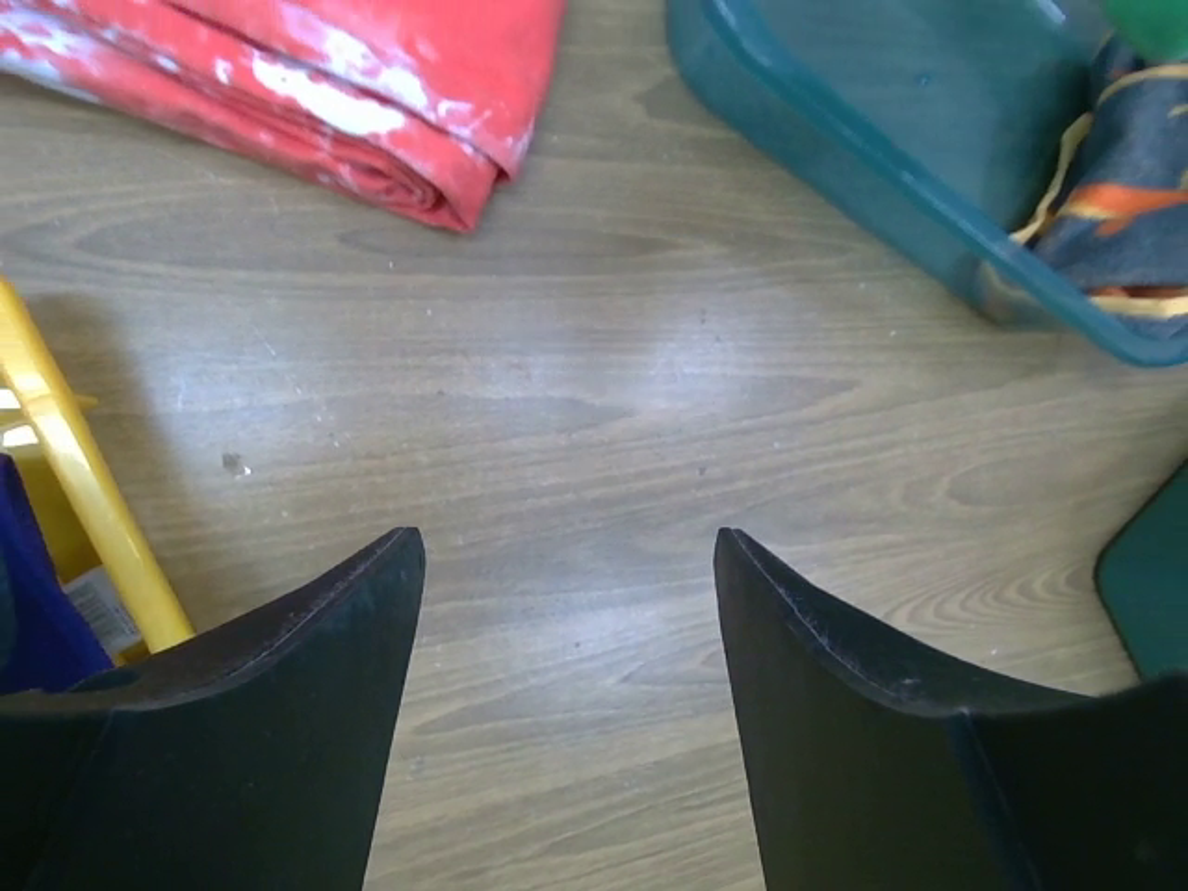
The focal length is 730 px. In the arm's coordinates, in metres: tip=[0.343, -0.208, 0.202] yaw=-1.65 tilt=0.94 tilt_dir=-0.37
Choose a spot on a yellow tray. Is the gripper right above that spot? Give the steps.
Yellow tray: pixel (47, 403)
Going straight down, the gripper lands at: (435, 502)
Offset right in the image ≈ -0.126 m
Offset up in the image ≈ 0.036 m
Image right, in the arm's axes = (cos(yaw), sin(yaw)) = (cos(-1.65), sin(-1.65)) = (-0.079, -0.997)
Image up, in the arm's axes = (-sin(yaw), cos(yaw)) = (0.997, -0.079)
Move = offset right × image right + offset up × image up = -0.126 × (-0.079, -0.997) + 0.036 × (0.997, -0.079) = (0.046, 0.123) m
Target = tip + move = (0.343, -0.208) + (0.046, 0.123) = (0.389, -0.085) m
Distance to move = √(0.046² + 0.123²) = 0.131 m
Lined up (within 0.02 m)? 0.131 ≥ 0.02, so no
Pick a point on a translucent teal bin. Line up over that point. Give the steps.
Translucent teal bin: pixel (921, 112)
Going straight down, the gripper lands at: (435, 502)
Offset right in the image ≈ 0.271 m
Offset up in the image ≈ 0.215 m
Image right, in the arm's axes = (cos(yaw), sin(yaw)) = (cos(-1.65), sin(-1.65)) = (-0.079, -0.997)
Image up, in the arm's axes = (-sin(yaw), cos(yaw)) = (0.997, -0.079)
Move = offset right × image right + offset up × image up = 0.271 × (-0.079, -0.997) + 0.215 × (0.997, -0.079) = (0.193, -0.287) m
Target = tip + move = (0.343, -0.208) + (0.193, -0.287) = (0.536, -0.495) m
Distance to move = √(0.193² + (-0.287)²) = 0.346 m
Lined up before moving (within 0.02 m)? 0.346 ≥ 0.02, so no
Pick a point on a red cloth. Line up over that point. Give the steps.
Red cloth: pixel (401, 103)
Going straight down, the gripper lands at: (435, 502)
Offset right in the image ≈ -0.019 m
Offset up in the image ≈ 0.154 m
Image right, in the arm's axes = (cos(yaw), sin(yaw)) = (cos(-1.65), sin(-1.65)) = (-0.079, -0.997)
Image up, in the arm's axes = (-sin(yaw), cos(yaw)) = (0.997, -0.079)
Move = offset right × image right + offset up × image up = -0.019 × (-0.079, -0.997) + 0.154 × (0.997, -0.079) = (0.155, 0.007) m
Target = tip + move = (0.343, -0.208) + (0.155, 0.007) = (0.498, -0.201) m
Distance to move = √(0.155² + 0.007²) = 0.155 m
Lined up before moving (within 0.02 m)? 0.155 ≥ 0.02, so no
